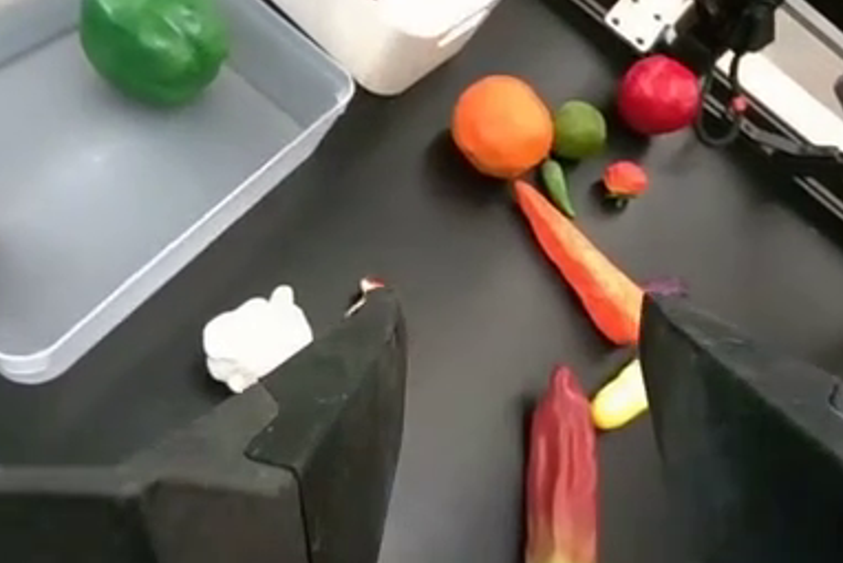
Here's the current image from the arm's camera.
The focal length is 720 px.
Input: Is a leftward move in the image the correct choice for getting from the red pepper at (559, 502) to the green pepper at (153, 32)?
Output: yes
Input: If the green pepper at (153, 32) is going to bump into the red pepper at (559, 502) by moving sideways, it has to move which way in the picture, left or right?
Output: right
Input: When handing tools across in bottom-to-top image order, which of the green pepper at (153, 32) or the red pepper at (559, 502) passes over first?
Output: the red pepper
